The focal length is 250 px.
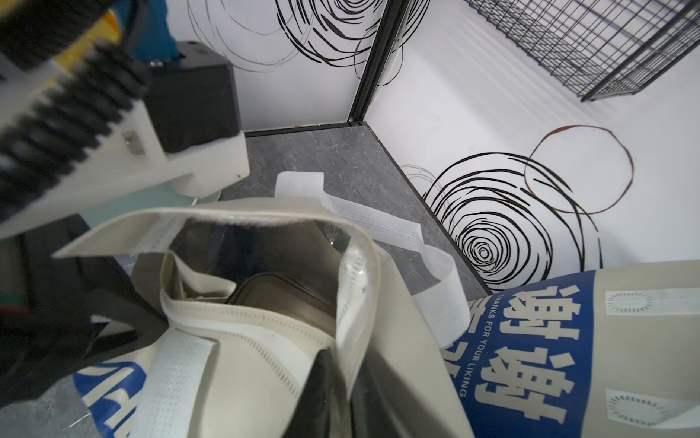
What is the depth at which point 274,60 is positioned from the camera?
46.7 cm

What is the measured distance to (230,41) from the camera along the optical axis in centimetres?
40.8

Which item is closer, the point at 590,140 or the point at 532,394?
the point at 532,394

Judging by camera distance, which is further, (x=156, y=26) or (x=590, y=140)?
(x=590, y=140)

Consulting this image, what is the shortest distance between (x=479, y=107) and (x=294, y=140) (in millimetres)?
352

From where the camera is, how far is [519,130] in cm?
41.3

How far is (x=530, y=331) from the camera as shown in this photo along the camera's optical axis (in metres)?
0.254

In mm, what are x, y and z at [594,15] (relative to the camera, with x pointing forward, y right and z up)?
(296, 279, 217)

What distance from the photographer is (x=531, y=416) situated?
189mm

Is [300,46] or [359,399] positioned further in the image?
[300,46]

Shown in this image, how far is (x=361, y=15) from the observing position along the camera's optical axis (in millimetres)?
487

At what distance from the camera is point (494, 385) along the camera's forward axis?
225 mm

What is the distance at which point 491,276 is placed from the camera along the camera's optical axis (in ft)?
1.640

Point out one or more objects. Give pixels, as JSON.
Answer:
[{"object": "dark container", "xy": [278, 301]}]

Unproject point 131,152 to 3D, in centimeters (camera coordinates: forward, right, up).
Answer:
(7.7, -7.0, 2.0)

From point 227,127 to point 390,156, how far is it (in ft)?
1.835

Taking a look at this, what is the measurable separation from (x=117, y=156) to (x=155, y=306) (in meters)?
0.088

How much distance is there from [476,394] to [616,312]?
135 millimetres
